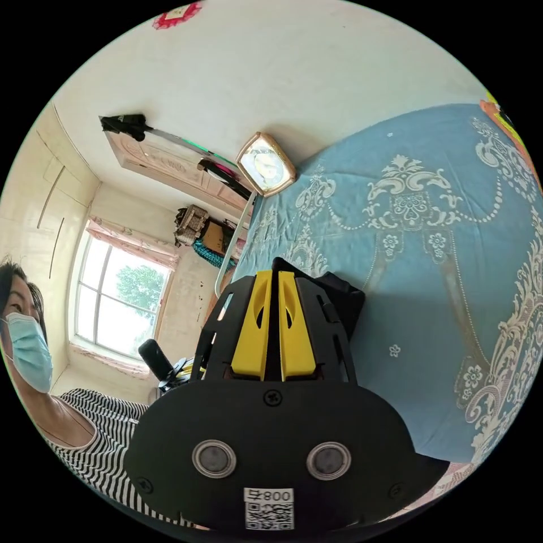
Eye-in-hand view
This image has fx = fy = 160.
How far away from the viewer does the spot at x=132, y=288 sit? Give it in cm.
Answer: About 223.3 centimeters.
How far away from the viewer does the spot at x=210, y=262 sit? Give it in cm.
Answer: About 259.0 centimeters.
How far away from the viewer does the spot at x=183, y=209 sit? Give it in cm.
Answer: About 189.7 centimeters.
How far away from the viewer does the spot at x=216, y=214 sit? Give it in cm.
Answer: About 200.6 centimeters.
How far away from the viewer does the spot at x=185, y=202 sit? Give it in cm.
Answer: About 188.5 centimeters.
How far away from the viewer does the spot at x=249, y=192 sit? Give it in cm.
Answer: About 112.2 centimeters.
